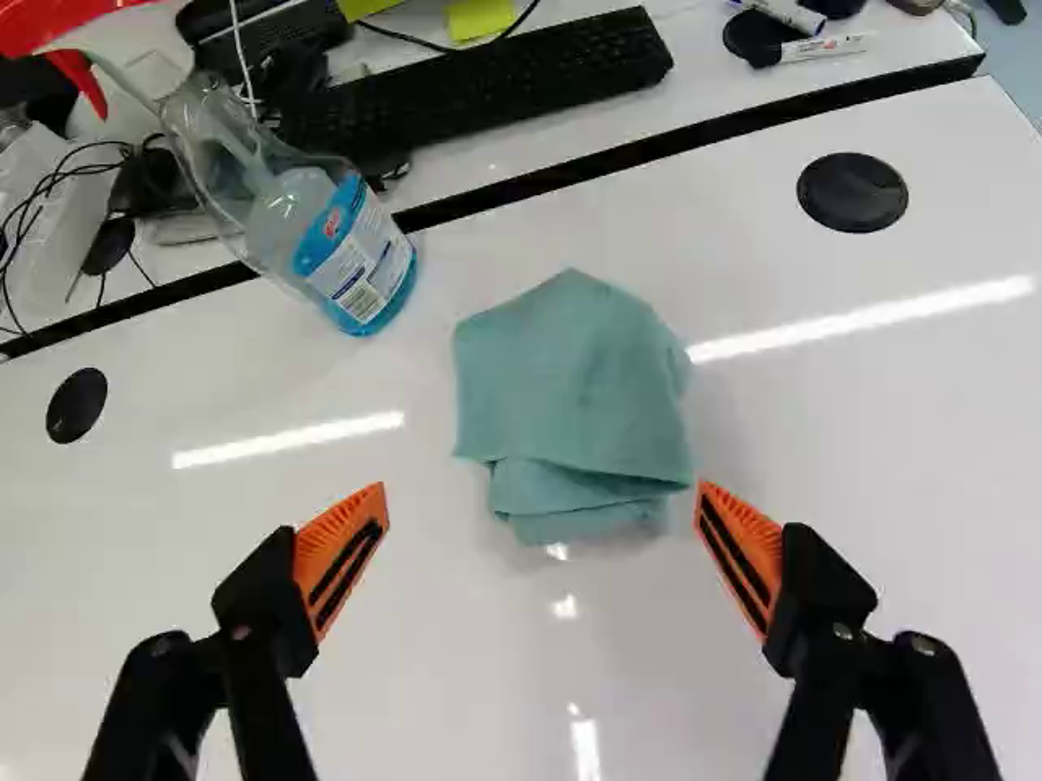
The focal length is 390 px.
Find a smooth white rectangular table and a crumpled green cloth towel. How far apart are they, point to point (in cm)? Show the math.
Smooth white rectangular table: pixel (886, 415), depth ≈ 28.7 cm
Crumpled green cloth towel: pixel (569, 392), depth ≈ 27.4 cm
Gap across the image ≈ 23.9 cm
Depth gap = 28.7 - 27.4 = 1.3 cm
Distance = sqrt(gap across the image^2 + depth gap^2) = sqrt(23.9^2 + 1.3^2) = 23.9 cm
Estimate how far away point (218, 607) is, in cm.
10.3
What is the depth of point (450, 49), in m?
0.472
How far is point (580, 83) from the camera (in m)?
0.401
